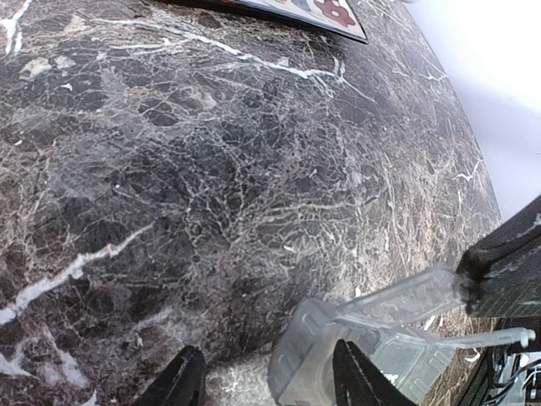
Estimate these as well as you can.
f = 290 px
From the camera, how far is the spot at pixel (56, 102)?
around 10.2 cm
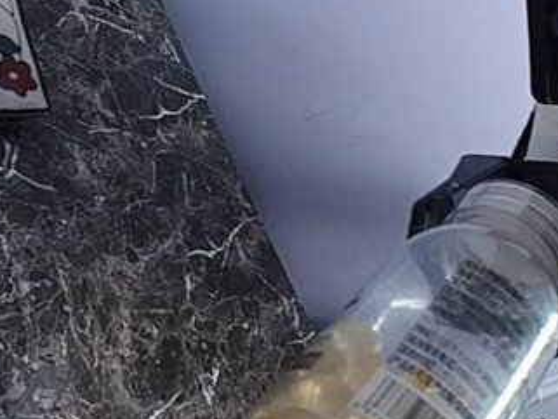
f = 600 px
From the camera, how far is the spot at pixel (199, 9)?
around 86.0 cm
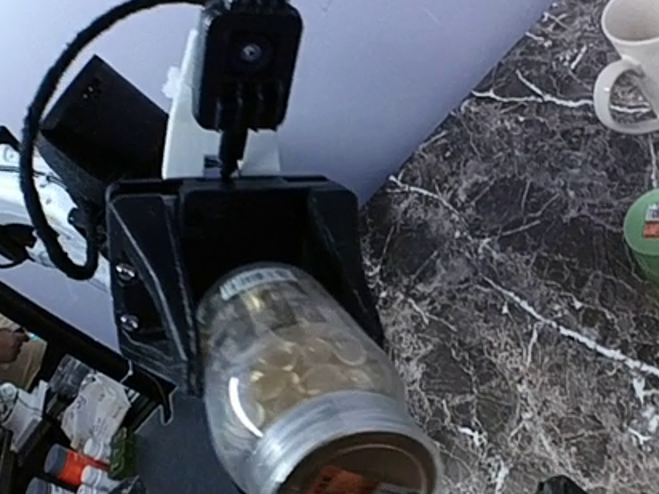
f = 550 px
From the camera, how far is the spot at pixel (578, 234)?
around 45.2 cm
